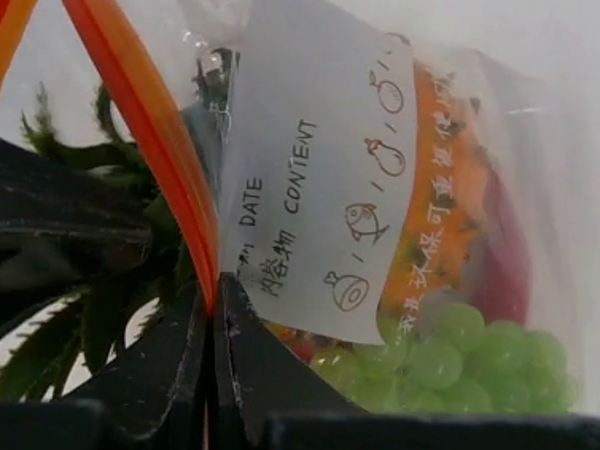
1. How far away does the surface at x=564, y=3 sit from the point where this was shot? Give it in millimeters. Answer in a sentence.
From where the picture was taken, the surface at x=564, y=3 is about 348 millimeters away.
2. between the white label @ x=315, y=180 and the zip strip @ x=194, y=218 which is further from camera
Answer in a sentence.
Of the white label @ x=315, y=180 and the zip strip @ x=194, y=218, the camera is farther from the white label.
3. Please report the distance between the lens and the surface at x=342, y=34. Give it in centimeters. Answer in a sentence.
In this image, the depth of the surface at x=342, y=34 is roughly 16.6 centimeters.
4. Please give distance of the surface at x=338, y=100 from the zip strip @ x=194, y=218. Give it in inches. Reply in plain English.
Straight-line distance, the surface at x=338, y=100 to the zip strip @ x=194, y=218: 2.2 inches.
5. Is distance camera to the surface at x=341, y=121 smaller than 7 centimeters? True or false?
false
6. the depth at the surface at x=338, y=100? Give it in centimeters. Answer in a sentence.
Relative to the camera, the surface at x=338, y=100 sits at a depth of 16.0 centimeters.
